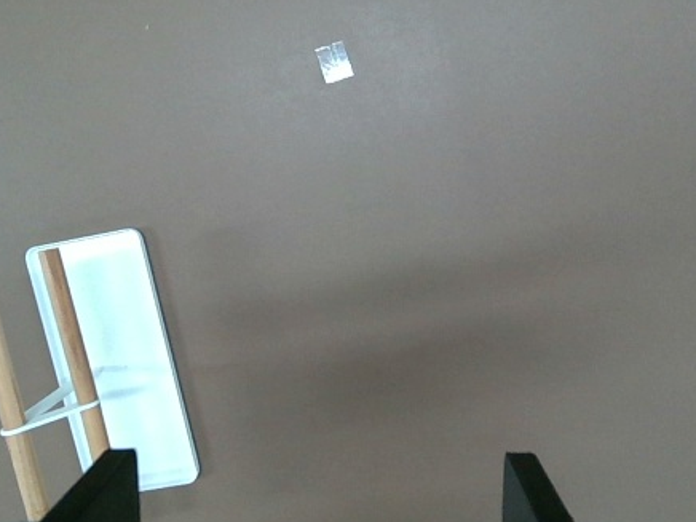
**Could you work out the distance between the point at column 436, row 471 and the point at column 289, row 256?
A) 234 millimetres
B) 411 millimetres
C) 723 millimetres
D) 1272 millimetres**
A

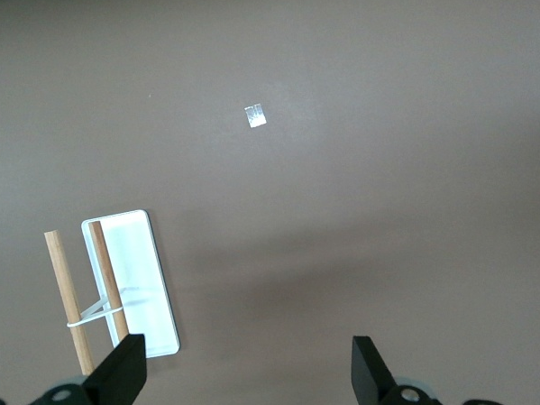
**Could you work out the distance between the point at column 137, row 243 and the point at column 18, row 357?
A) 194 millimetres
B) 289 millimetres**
B

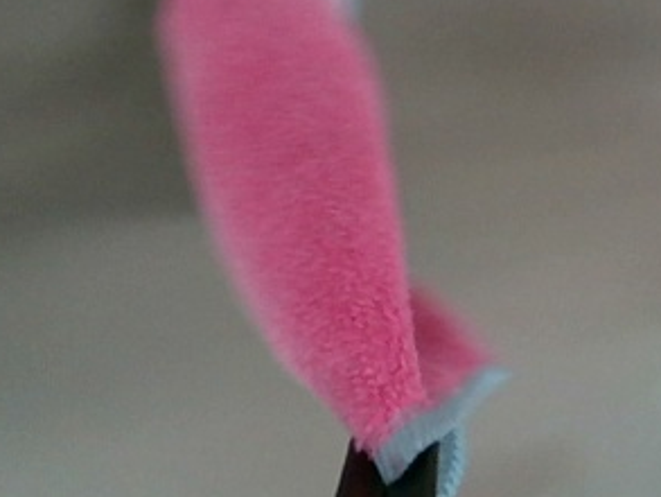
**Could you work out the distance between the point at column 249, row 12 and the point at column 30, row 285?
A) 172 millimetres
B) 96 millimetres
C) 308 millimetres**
C

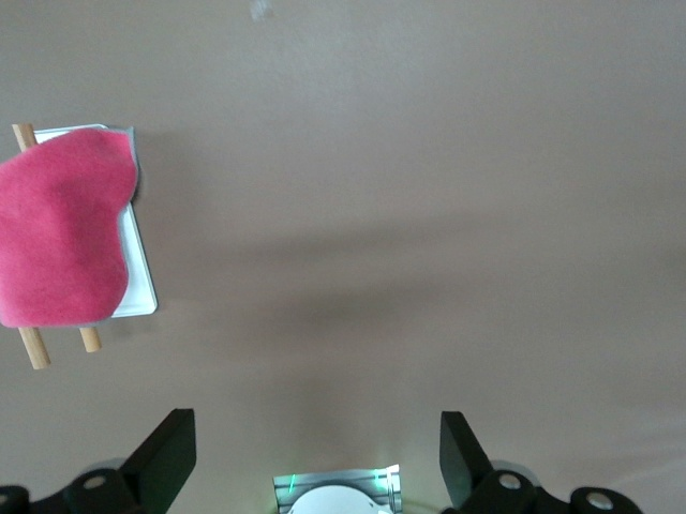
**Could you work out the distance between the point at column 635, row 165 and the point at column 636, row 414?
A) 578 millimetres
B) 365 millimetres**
B

